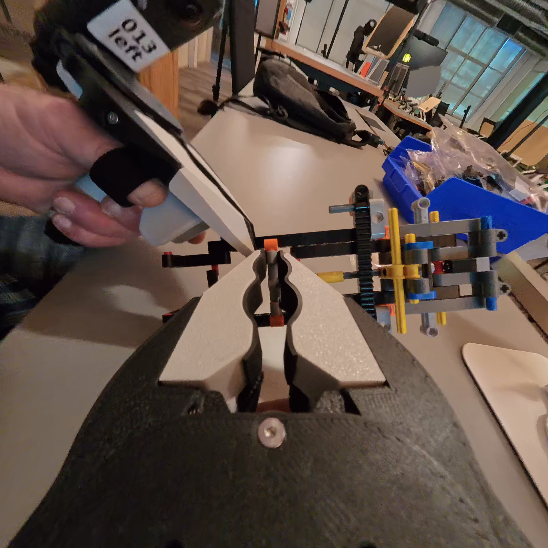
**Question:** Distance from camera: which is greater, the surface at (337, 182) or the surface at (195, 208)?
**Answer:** The surface at (337, 182)

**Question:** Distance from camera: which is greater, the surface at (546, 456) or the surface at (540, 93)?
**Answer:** The surface at (540, 93)

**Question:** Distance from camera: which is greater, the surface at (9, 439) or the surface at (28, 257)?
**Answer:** The surface at (28, 257)

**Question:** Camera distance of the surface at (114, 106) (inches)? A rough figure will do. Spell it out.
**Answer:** Four inches

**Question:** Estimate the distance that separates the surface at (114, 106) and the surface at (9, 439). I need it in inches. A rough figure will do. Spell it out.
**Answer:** Seven inches

